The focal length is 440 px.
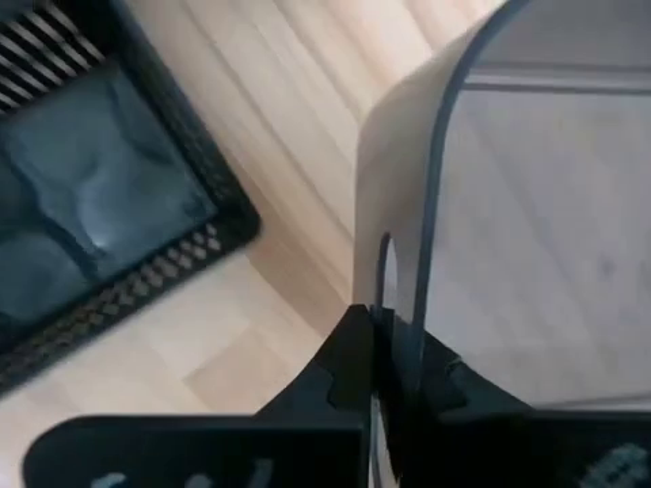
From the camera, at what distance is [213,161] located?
21.1 cm

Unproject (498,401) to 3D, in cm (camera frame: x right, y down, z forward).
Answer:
(2.5, 2.2, 6.2)

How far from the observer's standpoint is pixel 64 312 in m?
0.210

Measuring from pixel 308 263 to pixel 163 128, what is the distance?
97 mm

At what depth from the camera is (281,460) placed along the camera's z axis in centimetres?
3.6

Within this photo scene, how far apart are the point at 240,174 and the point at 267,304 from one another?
6.9cm

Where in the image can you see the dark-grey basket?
[582,232]

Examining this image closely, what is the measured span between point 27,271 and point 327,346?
0.187 meters

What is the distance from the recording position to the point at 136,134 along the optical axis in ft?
0.674

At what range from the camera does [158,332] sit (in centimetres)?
22.2

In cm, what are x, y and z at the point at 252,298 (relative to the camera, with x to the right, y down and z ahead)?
(-3.8, 2.9, 23.0)

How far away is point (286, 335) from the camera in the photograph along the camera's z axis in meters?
0.237

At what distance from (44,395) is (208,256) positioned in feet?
0.345

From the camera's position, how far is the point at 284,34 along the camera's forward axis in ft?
0.703

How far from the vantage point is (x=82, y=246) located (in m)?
0.208
